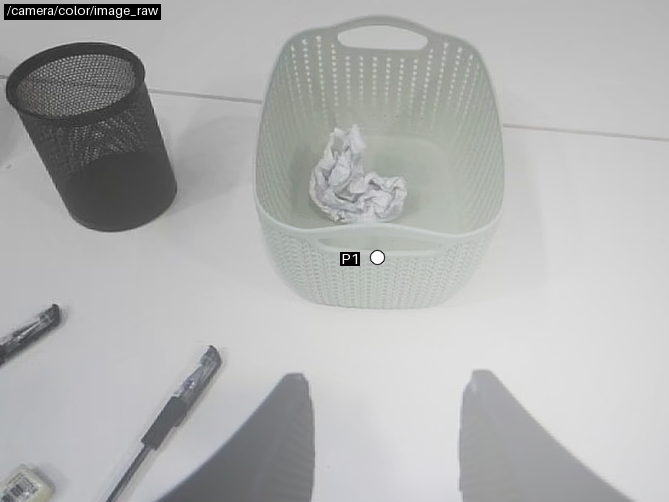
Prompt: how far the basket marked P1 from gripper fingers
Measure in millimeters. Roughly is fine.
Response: 217

